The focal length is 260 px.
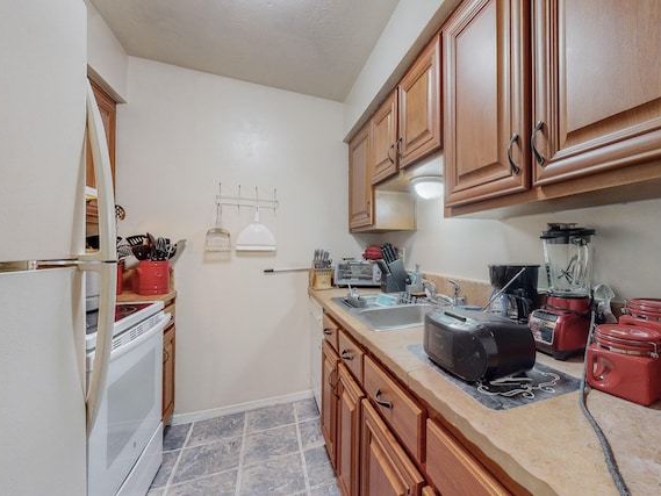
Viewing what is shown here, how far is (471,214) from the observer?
954mm

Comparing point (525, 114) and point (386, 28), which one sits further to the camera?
point (386, 28)

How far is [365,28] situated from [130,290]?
84.4 inches

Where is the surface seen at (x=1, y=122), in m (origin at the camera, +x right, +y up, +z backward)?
(-0.50, 0.19, -0.42)

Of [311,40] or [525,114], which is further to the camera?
[311,40]

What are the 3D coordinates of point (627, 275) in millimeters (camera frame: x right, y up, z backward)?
(874, -82, -703)

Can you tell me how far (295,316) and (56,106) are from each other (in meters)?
1.79

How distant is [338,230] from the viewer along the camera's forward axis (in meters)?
2.21

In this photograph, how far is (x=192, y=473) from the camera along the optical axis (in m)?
1.42

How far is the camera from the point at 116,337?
39.7 inches

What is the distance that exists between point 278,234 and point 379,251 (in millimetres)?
815

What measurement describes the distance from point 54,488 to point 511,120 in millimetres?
1355

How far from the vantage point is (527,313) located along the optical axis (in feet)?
2.87

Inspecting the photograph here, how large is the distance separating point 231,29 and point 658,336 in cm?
215

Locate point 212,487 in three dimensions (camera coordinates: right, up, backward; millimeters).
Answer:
(-594, -1216, -1329)

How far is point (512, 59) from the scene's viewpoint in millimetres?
699

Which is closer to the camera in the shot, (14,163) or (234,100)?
(14,163)

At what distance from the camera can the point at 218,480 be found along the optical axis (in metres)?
1.36

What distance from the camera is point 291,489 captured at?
4.25 ft

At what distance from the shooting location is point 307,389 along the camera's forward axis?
2092mm

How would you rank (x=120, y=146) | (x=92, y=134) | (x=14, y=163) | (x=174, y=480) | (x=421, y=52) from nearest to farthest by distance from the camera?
(x=14, y=163)
(x=92, y=134)
(x=421, y=52)
(x=174, y=480)
(x=120, y=146)

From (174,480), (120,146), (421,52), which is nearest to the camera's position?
(421,52)

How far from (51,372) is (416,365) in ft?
2.61
